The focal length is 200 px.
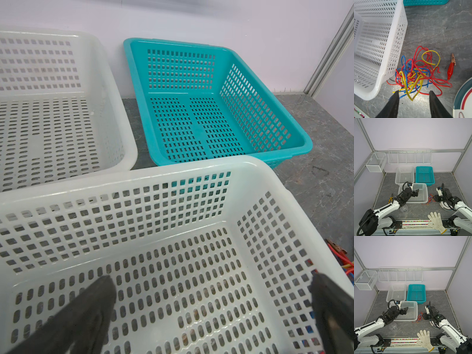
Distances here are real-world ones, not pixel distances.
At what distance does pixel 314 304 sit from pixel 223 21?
21.69 inches

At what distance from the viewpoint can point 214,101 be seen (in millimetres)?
521

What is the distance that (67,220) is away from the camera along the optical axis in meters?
0.217

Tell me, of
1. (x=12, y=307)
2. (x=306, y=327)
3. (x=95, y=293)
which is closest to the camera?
(x=95, y=293)

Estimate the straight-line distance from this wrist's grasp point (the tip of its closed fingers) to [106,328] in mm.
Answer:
47

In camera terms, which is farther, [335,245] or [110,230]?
[335,245]

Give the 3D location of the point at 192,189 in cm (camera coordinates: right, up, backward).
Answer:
(2.1, -1.5, -24.9)

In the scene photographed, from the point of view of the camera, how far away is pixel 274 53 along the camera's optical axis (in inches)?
21.51

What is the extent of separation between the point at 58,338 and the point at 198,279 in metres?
0.213

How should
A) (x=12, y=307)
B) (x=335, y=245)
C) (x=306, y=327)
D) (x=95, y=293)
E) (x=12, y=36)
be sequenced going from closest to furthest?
(x=95, y=293)
(x=306, y=327)
(x=12, y=307)
(x=335, y=245)
(x=12, y=36)

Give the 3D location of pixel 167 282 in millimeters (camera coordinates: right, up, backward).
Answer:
(-10, -122, -253)

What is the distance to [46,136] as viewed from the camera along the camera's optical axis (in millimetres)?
384

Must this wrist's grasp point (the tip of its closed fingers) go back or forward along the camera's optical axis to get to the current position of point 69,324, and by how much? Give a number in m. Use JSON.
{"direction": "back", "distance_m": 0.019}

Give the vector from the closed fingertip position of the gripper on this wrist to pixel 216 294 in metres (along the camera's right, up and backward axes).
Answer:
(0.036, -0.088, -0.154)

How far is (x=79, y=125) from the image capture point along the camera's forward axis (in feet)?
1.340

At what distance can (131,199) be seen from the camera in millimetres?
227

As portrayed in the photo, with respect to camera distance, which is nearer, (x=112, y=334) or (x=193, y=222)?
(x=112, y=334)

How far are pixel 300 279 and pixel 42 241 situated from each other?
0.274m

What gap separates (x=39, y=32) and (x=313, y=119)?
67.2 cm

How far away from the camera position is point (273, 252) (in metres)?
0.231

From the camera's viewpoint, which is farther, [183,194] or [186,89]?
[186,89]

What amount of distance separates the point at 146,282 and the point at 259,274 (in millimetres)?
145

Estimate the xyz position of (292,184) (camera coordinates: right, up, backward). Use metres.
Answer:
(0.240, -0.016, -0.379)

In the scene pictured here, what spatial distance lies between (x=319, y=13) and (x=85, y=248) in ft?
2.461

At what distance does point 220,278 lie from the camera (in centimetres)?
25.9

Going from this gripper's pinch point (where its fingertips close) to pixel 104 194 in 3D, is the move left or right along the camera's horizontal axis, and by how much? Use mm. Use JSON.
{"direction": "left", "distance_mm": 84}

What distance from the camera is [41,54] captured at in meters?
0.411
